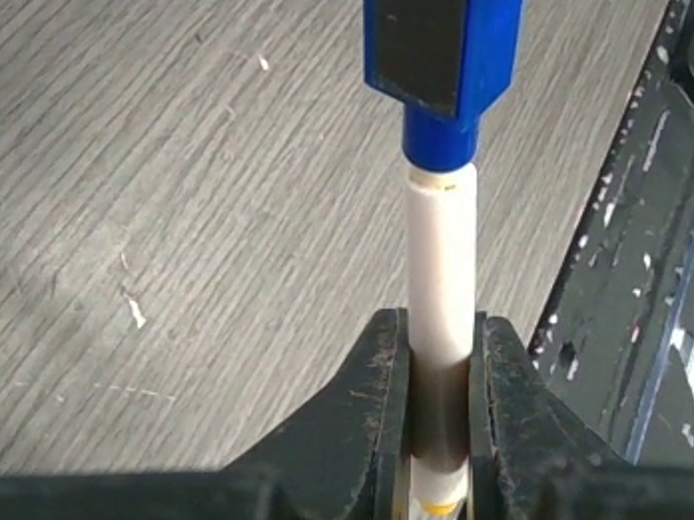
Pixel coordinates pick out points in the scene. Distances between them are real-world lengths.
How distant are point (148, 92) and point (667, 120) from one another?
241 millimetres

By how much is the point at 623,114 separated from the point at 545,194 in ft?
0.229

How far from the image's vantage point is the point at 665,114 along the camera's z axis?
367 millimetres

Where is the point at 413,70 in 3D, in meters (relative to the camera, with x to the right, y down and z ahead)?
(0.007, -0.020, 0.088)

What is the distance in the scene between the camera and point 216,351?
0.714 feet

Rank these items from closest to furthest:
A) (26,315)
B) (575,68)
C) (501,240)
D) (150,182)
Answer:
(26,315)
(150,182)
(501,240)
(575,68)

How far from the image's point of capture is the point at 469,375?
0.367 ft

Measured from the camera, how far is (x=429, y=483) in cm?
12.7

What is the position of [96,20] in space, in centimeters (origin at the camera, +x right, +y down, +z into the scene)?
(-5.9, -5.8, 21.2)

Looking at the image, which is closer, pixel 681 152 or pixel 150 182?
pixel 150 182

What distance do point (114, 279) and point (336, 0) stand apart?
0.111 metres

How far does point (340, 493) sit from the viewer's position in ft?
0.244

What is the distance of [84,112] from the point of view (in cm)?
20.7

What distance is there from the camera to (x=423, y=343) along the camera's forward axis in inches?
4.58

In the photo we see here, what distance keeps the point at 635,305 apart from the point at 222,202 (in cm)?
18.0

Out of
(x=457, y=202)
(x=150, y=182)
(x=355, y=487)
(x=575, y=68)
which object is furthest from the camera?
(x=575, y=68)

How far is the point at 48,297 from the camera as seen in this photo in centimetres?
19.5

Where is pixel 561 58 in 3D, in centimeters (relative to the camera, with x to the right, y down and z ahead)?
(8.4, -7.8, 32.6)

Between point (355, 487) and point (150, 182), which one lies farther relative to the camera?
point (150, 182)

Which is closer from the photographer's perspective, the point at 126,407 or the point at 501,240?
the point at 126,407

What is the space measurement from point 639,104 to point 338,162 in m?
0.168

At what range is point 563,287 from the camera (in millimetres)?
304
